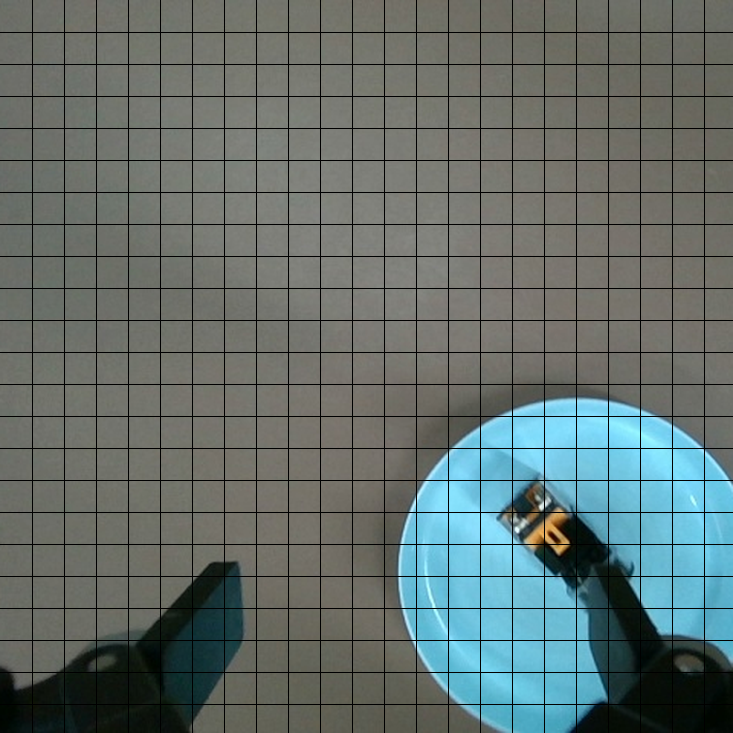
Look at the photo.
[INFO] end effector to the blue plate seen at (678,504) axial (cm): 15
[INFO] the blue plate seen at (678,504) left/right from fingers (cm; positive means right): 13
